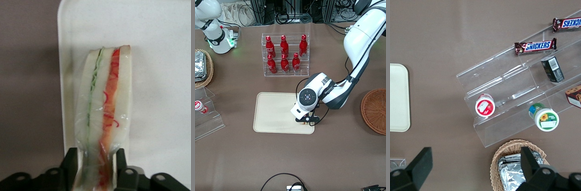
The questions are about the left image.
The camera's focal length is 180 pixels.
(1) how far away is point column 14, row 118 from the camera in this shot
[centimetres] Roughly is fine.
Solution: 25 centimetres
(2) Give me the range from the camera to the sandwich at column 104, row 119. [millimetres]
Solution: 146 millimetres
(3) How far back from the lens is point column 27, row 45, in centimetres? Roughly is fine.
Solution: 21 centimetres
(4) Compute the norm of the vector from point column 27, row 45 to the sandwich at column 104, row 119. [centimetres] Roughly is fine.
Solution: 13 centimetres
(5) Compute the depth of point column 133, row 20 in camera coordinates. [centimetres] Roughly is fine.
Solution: 19 centimetres
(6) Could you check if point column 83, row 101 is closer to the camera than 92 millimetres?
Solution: No
